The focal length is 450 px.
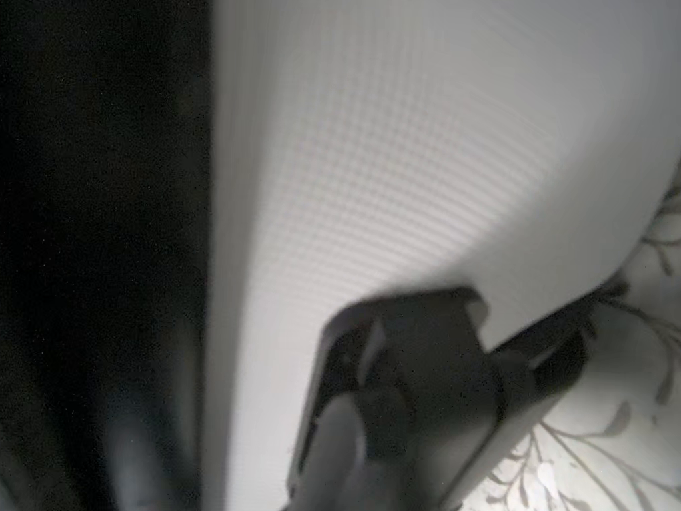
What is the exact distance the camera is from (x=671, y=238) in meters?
0.085

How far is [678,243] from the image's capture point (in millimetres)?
84

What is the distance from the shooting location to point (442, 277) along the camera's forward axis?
0.192ft

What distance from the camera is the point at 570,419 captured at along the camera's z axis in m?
0.108

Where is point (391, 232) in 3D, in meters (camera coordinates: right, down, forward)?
(0.006, -0.002, 0.054)

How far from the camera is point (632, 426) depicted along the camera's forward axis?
0.093 m

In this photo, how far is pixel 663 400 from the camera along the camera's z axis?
0.286 feet

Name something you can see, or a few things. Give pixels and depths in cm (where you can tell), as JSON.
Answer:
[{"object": "black fitting", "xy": [411, 373]}, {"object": "suitcase", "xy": [437, 109], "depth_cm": 5.1}]

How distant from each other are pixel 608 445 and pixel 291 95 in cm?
10.2

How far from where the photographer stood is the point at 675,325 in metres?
0.085

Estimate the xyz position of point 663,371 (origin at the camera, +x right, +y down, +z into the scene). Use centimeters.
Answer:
(6.7, 2.2, 8.7)

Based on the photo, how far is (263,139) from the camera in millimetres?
47
